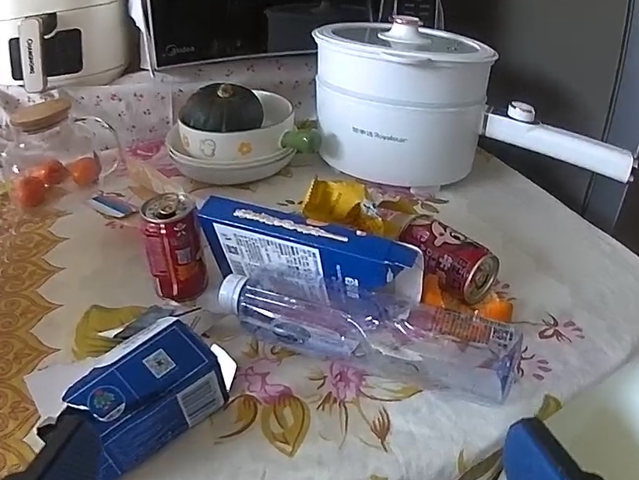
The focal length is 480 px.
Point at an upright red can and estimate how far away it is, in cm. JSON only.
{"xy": [171, 255], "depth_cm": 39.0}
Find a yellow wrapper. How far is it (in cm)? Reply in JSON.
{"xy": [342, 202], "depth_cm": 40.2}
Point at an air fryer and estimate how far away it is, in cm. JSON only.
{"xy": [58, 3], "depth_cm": 56.3}
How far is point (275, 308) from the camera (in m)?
0.358
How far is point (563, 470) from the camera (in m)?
0.084
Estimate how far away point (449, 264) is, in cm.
39.5
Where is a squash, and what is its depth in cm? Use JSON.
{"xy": [225, 127], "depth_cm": 54.4}
